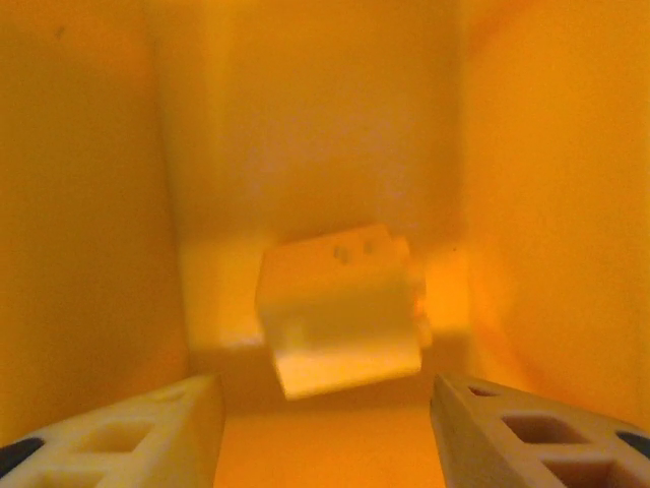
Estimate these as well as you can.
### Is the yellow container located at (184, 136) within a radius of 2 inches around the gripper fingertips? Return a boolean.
false

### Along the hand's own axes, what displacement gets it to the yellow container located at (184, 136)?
left: 1.8 inches; up: 1.9 inches; forward: 2.4 inches

